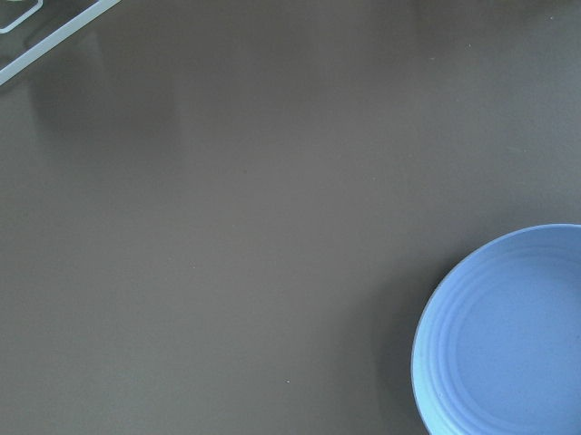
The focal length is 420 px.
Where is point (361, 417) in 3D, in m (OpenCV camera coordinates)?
(0.061, 0.170, 0.363)

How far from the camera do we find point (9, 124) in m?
0.35

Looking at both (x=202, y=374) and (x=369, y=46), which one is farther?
(x=202, y=374)

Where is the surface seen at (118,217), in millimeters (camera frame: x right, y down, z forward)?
(-145, -2, 356)

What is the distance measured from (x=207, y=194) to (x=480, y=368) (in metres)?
0.27

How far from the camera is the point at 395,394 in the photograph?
1.186 ft

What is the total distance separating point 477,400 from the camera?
35.8 cm

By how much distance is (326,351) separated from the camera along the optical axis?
35.9 cm

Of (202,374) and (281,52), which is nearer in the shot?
(281,52)

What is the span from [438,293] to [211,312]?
187 millimetres

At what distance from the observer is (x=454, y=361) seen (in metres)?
0.36

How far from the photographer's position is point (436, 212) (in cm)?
34.9

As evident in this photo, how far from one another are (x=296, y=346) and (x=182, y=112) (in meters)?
0.22

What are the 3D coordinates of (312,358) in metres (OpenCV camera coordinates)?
(0.019, 0.118, 0.360)

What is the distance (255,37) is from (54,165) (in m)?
0.20

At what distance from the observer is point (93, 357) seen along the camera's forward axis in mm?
365

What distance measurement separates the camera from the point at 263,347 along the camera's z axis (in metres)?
0.36

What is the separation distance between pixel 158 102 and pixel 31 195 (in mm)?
134

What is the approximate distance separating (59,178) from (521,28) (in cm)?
39.6

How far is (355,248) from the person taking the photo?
1.156 ft
